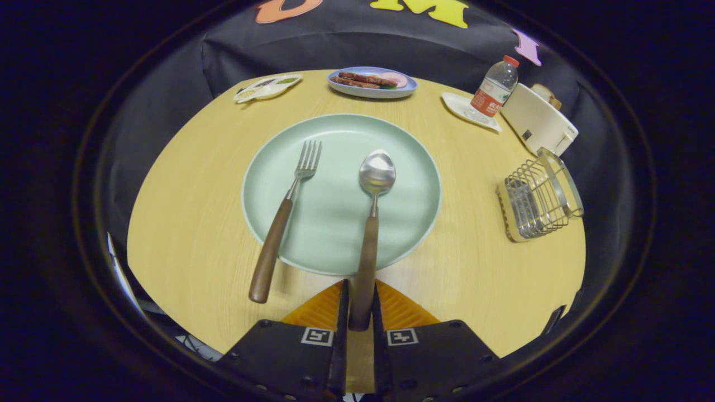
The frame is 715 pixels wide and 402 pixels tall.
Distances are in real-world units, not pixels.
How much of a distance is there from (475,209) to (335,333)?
0.712 ft

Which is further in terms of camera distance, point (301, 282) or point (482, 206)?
point (482, 206)

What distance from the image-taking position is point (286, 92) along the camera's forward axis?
315 mm

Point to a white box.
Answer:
[536,125]

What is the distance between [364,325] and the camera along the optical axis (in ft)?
0.312

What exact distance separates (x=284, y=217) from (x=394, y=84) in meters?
0.386

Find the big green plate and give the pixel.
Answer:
(402,223)

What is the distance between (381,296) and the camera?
0.114 m

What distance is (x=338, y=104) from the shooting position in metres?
0.289

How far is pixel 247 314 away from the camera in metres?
0.121

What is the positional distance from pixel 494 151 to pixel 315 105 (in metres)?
0.356

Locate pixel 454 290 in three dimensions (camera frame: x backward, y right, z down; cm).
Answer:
(-15.0, 9.7, 10.2)

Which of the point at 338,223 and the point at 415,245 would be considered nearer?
the point at 415,245

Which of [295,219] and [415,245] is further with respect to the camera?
[295,219]

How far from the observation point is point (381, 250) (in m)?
0.159

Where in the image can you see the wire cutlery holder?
(539, 195)

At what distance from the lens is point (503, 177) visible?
9.16 inches

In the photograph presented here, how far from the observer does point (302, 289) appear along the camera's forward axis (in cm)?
14.5

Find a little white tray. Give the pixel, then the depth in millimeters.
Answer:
(267, 87), 308 millimeters

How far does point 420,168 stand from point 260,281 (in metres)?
0.204

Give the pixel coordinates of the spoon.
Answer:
[371,234]

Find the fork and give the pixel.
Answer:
[281,219]

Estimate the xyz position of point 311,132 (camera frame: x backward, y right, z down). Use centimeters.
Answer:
(-21.6, -6.9, -11.3)
